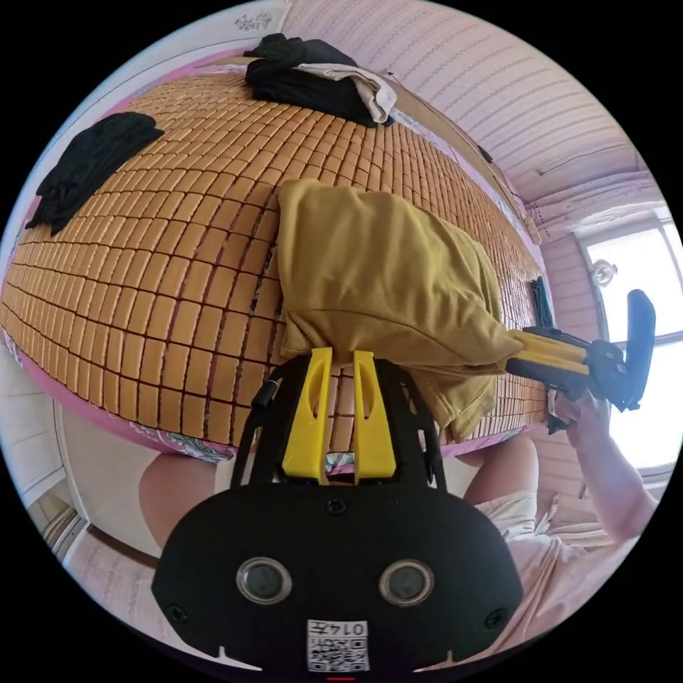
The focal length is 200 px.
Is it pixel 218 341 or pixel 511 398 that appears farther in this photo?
pixel 511 398

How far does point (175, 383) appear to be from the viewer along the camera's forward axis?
141 mm

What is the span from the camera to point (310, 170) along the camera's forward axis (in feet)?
0.697

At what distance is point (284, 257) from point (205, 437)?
0.184 m

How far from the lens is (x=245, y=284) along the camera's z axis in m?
0.175

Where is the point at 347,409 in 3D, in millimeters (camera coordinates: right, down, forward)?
(2, 64, 206)

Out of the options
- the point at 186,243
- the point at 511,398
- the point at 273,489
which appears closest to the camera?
the point at 273,489

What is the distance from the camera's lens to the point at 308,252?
0.164m

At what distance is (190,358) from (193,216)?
0.501ft

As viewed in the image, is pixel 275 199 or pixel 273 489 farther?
pixel 275 199

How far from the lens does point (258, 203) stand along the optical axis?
0.181m

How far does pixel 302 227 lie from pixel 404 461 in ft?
0.646

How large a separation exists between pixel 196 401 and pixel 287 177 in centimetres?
28.1

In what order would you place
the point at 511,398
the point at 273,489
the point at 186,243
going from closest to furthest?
the point at 273,489 < the point at 186,243 < the point at 511,398

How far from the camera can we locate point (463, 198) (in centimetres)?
40.7

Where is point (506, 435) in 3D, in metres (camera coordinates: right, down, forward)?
(0.455, 0.245, 0.425)

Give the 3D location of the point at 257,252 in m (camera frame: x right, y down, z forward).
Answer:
(-0.090, -0.099, 0.181)

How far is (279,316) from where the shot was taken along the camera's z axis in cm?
18.6

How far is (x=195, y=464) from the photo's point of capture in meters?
0.159

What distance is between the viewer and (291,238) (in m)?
0.168

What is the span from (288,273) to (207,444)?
18.1 cm
